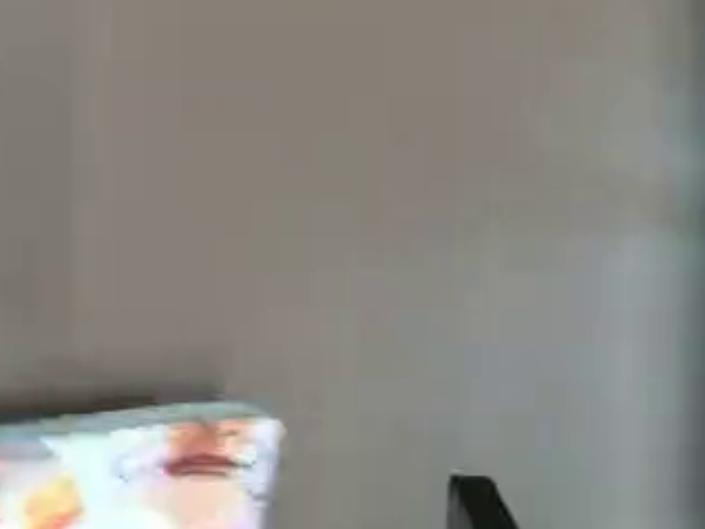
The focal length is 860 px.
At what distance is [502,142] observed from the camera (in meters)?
0.528

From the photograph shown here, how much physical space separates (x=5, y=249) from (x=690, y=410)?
57.2 cm

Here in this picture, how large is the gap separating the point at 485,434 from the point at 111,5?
33.2 cm

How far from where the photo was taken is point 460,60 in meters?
0.498

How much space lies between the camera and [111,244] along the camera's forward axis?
13.72 inches

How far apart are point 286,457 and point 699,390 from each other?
0.426m

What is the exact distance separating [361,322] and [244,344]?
0.076m

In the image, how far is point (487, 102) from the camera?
516 mm

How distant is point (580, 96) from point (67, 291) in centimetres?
38.4

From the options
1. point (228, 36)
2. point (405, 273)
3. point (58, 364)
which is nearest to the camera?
point (58, 364)

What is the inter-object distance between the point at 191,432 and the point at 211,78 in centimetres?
15.5

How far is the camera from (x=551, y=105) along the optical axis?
56.1 centimetres

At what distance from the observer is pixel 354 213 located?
44.5 cm

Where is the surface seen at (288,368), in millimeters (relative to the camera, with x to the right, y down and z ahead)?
(-32, 50, 420)

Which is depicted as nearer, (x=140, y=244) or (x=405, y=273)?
(x=140, y=244)

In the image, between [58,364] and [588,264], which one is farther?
[588,264]

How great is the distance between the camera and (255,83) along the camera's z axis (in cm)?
39.5

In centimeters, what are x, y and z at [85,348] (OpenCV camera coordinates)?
(-11.0, 3.4, 34.4)

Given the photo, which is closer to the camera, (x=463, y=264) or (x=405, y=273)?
(x=405, y=273)

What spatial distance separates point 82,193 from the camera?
0.338 meters

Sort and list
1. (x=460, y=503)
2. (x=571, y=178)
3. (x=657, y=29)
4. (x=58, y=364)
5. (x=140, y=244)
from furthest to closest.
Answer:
(x=657, y=29) → (x=571, y=178) → (x=140, y=244) → (x=58, y=364) → (x=460, y=503)

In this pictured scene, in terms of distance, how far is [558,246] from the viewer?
0.574 m

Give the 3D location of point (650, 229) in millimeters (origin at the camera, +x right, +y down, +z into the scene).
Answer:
(217, -27, 657)
